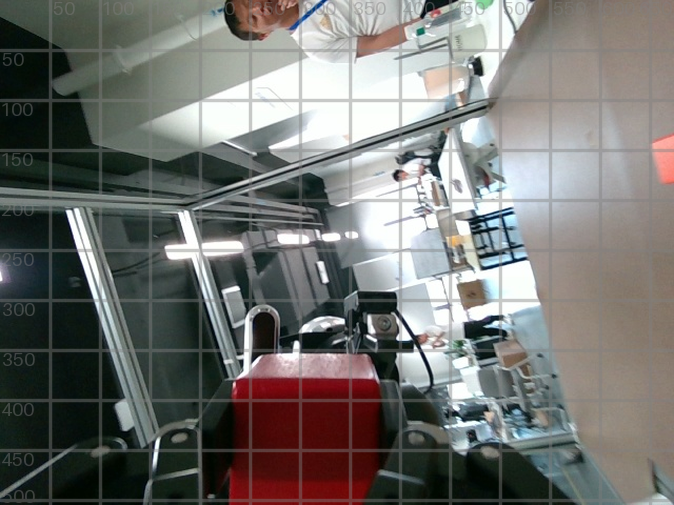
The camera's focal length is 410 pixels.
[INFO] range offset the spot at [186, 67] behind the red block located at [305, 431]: 2.72m.
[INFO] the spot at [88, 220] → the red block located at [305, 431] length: 1.15m.
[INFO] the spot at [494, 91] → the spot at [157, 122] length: 2.64m.
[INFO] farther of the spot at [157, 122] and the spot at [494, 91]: The spot at [157, 122].
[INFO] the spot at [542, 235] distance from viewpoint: 1.12m.
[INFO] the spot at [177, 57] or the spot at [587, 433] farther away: The spot at [177, 57].
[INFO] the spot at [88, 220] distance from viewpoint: 1.07m.
